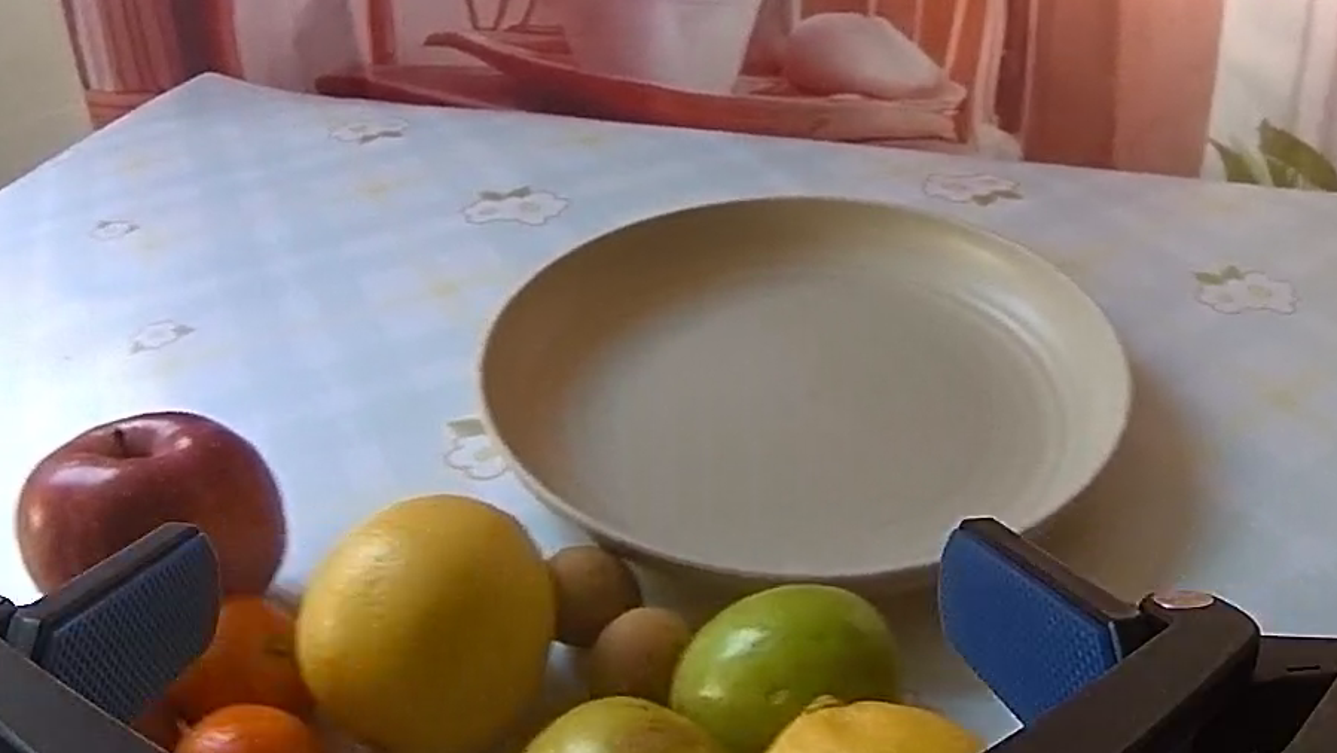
Operator: how wide would u say the lemon at <427, 616> is
Options: 5.3cm | 2.7cm
Robot: 5.3cm
Operator: How far are the lemon at <427, 616> and the red apple at <155, 468> from each other?
Options: 4.9cm | 8.1cm
Robot: 8.1cm
Operator: The lemon at <427, 616> and the red apple at <155, 468>: which is further from the camera?
Options: the lemon | the red apple
Robot: the red apple
